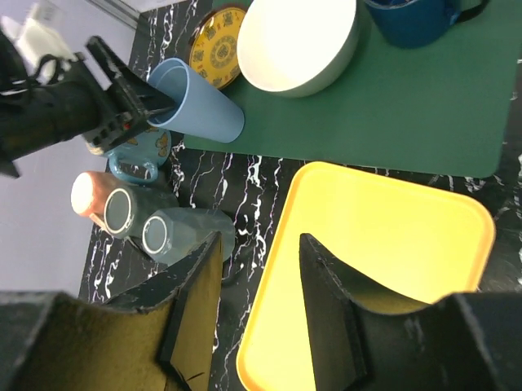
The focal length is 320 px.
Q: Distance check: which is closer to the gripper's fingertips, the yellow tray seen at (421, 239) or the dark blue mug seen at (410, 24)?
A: The yellow tray
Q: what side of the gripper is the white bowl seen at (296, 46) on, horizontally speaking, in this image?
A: Right
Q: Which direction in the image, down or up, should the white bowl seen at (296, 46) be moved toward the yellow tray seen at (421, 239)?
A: Down
